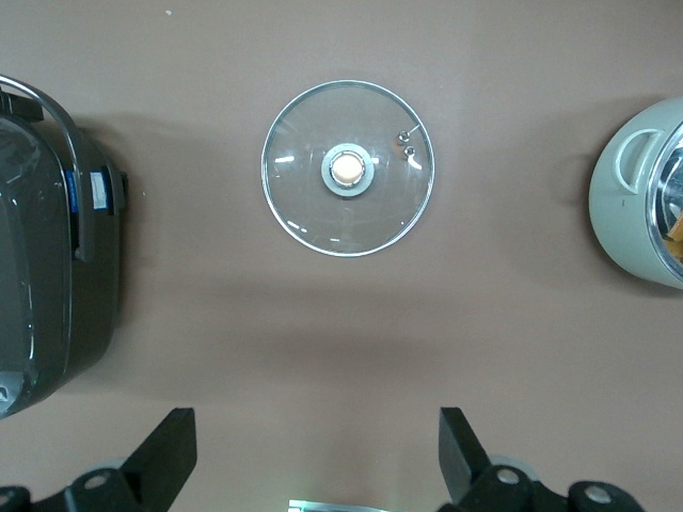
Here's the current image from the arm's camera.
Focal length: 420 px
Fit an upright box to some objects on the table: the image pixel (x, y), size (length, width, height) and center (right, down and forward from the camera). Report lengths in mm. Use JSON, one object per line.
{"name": "glass pot lid", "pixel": [348, 166], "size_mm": [234, 233, 59], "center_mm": [8, -115, 550]}

